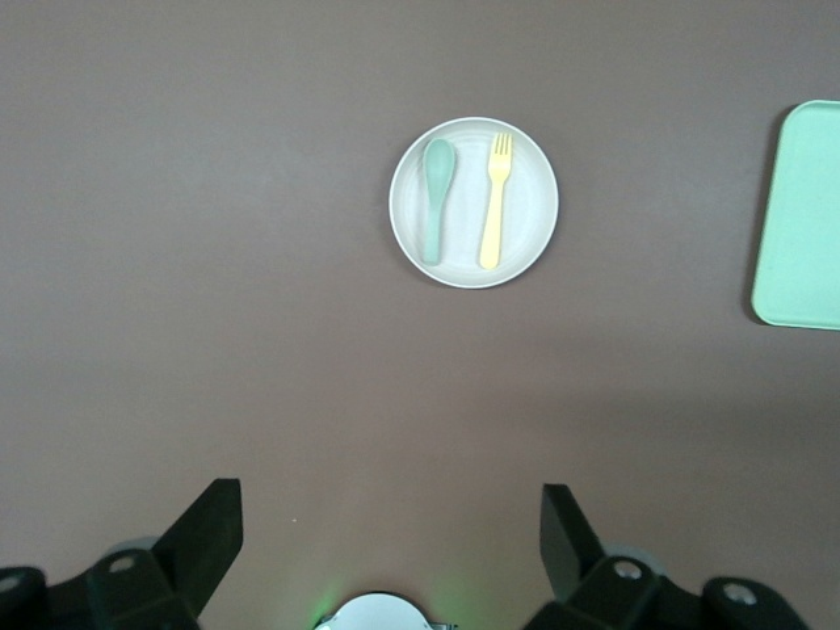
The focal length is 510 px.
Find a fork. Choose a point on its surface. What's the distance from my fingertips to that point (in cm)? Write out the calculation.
Where the fingertips would meet: at (392, 512), depth ≈ 16.4 cm
Fork: at (503, 145), depth ≈ 60.7 cm
Ahead = object depth − fingertip depth = 60.7 − 16.4 = 44.3 cm
Right of the fingertips ≈ 10.5 cm
Down from the fingertips ≈ -27.2 cm
Straight-line distance = √(ahead² + right² + down²) = √(44.3² + 10.5² + (-27.2)²) = 53.0 cm
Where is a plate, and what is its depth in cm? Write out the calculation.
Position in the image: (529, 215)
Edges: (474, 117), (474, 288)
Size in pixels = 288 − 117 = 171 px
True size ≈ 20.4 cm
Depth = focal length × true size / size in pixels = 510 × 20.4 / 171 = 60.8 cm
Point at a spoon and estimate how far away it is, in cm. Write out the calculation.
Position in the image: (439, 156)
Edges: (439, 139), (439, 263)
Size in pixels = 263 − 139 = 124 px
True size ≈ 14.6 cm
Depth = focal length × true size / size in pixels = 510 × 14.6 / 124 = 60.0 cm
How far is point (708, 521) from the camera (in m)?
0.676
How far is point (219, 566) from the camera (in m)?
0.137
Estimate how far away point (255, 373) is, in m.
0.665
